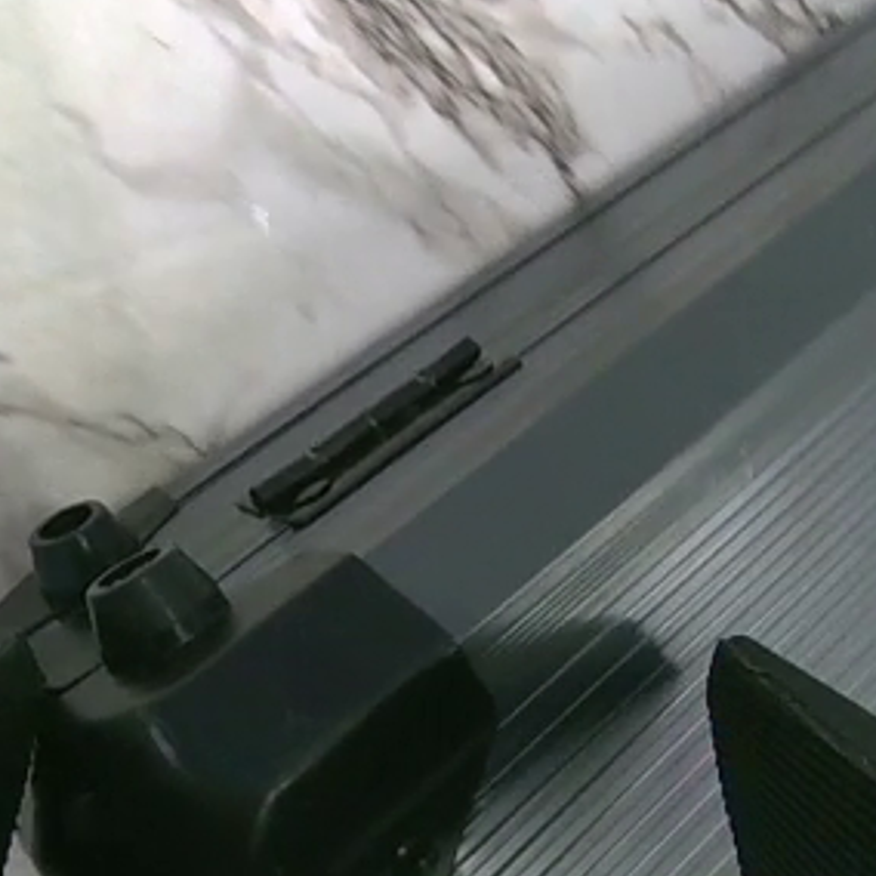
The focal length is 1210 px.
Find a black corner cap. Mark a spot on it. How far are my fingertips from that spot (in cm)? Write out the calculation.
Where the fingertips would meet: at (371, 664), depth: about 14.9 cm
Black corner cap: at (248, 837), depth: about 12.2 cm
Forward = object depth - fingertip depth = 12.2 - 14.9 = -2.7 cm
Right of the fingertips: about -1.1 cm
Down from the fingertips: about 1.4 cm
Straight-line distance = sqrt(forward^2 + right^2 + down^2) = sqrt((-2.7)^2 + (-1.1)^2 + 1.4^2) = 3.2 cm
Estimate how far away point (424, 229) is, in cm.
24.2
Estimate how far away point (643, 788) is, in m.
0.155
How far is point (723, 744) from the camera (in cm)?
14.4
